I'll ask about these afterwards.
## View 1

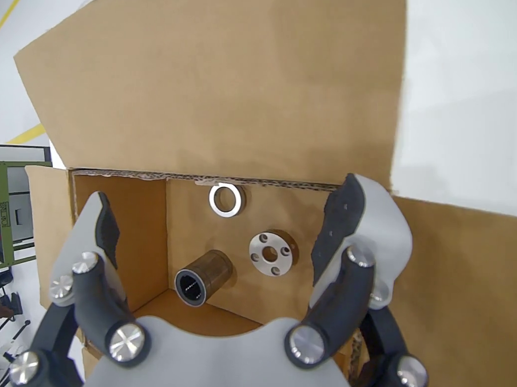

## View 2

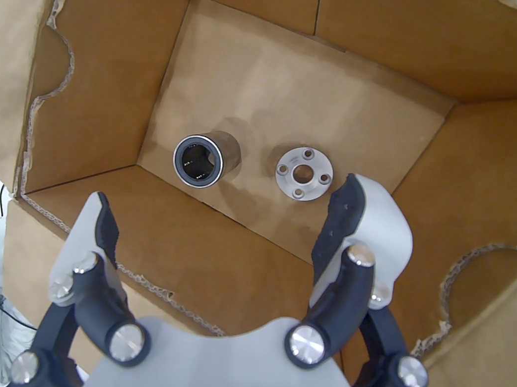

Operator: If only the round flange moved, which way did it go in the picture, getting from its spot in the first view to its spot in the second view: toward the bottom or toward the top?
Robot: toward the top
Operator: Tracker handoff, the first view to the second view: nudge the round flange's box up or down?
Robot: up
